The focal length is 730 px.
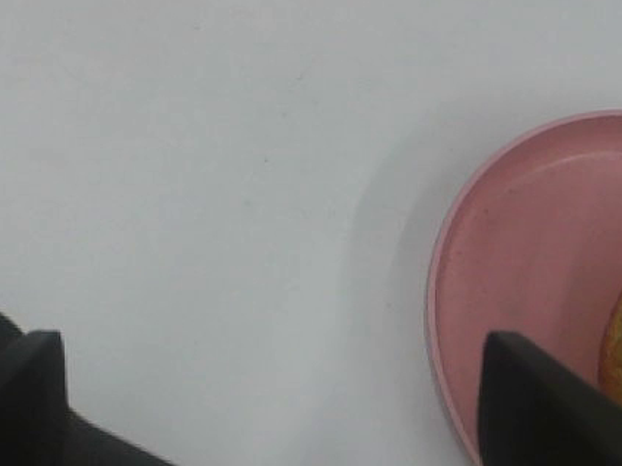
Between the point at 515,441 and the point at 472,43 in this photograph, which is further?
the point at 472,43

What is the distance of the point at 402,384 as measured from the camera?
0.330 meters

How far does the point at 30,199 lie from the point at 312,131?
0.453 ft

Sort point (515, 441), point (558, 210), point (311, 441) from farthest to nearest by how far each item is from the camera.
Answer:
point (558, 210) → point (311, 441) → point (515, 441)

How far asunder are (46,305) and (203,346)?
0.072 meters

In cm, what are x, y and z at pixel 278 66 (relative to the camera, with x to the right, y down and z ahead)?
(-1.6, -8.5, 36.9)

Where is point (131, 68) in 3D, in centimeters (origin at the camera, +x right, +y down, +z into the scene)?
(-8.9, -8.2, 35.9)

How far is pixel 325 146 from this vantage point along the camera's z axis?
1.179ft

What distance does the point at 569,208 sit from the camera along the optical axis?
1.166ft

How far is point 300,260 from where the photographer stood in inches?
13.44

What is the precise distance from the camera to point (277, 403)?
1.057 ft

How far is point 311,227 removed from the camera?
1.137ft

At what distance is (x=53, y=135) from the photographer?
346 mm

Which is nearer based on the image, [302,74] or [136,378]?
[136,378]

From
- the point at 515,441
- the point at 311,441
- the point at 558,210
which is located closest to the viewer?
the point at 515,441

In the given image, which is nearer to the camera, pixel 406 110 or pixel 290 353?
pixel 290 353

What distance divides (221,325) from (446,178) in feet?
0.428

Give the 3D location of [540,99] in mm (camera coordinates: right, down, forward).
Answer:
(118, -69, 381)

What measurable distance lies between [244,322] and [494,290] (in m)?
0.114

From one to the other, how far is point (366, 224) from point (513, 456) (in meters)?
0.241

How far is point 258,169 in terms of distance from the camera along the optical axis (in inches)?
13.86

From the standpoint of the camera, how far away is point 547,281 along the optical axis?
0.345 metres

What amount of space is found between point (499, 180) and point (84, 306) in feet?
0.653
